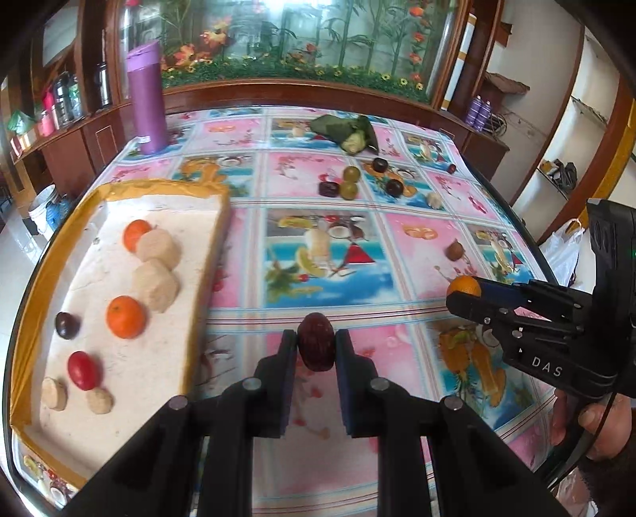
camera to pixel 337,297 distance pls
about 213mm
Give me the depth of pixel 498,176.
about 1233mm
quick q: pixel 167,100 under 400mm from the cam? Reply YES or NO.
NO
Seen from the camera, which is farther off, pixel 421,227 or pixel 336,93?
pixel 336,93
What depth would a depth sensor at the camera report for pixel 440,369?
about 181mm
